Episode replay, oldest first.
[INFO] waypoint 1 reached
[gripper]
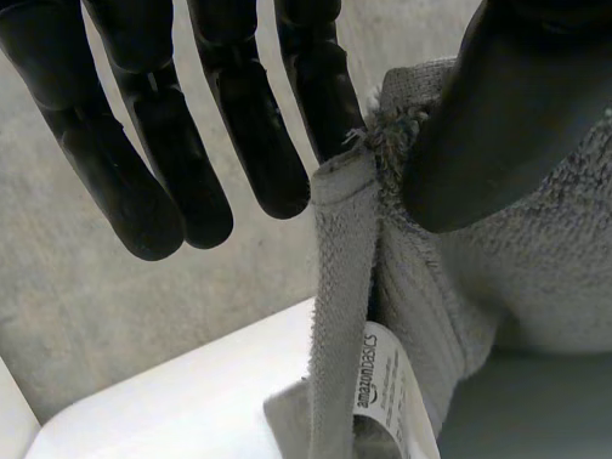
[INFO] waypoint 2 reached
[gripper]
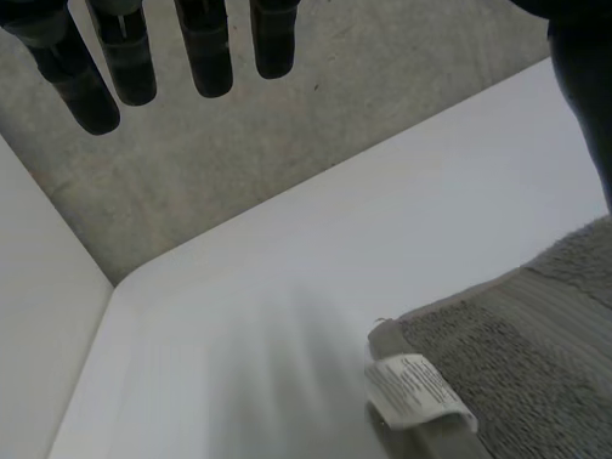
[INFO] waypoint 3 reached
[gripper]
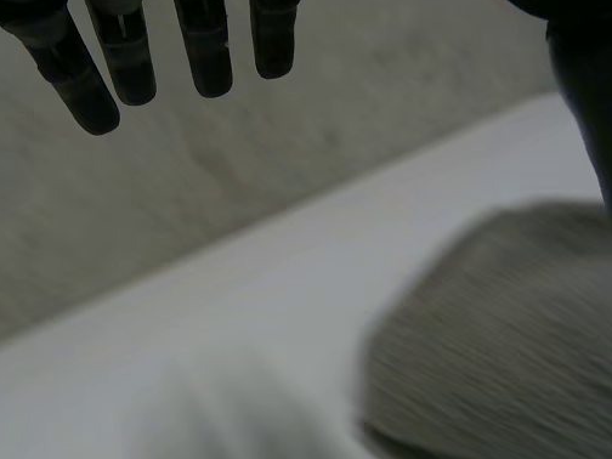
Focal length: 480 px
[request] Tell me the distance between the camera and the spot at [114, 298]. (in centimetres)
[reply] around 56.7 cm
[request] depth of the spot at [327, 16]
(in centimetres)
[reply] around 67.0 cm
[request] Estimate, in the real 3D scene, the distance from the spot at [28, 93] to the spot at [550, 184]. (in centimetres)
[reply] around 59.0 cm
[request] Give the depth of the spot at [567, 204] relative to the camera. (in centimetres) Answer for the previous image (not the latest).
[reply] around 34.7 cm
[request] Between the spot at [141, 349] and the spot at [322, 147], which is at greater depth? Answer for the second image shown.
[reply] the spot at [322, 147]
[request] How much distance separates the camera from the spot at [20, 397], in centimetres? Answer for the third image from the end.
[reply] around 55.9 cm
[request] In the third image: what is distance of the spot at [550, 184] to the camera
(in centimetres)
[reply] around 54.8 cm
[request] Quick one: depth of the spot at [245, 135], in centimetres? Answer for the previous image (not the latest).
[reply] around 59.7 cm
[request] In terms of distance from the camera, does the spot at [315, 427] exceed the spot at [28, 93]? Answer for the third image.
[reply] no
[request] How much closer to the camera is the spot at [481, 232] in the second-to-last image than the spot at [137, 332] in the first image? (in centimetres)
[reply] 25.3 cm
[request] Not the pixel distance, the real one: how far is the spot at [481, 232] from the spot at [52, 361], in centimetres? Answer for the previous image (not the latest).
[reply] around 38.0 cm
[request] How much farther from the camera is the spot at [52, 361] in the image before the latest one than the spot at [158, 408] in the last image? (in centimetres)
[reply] 7.3 cm
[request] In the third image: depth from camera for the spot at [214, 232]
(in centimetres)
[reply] around 64.3 cm
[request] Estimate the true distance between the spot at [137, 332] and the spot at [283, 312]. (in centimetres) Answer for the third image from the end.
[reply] around 19.5 cm
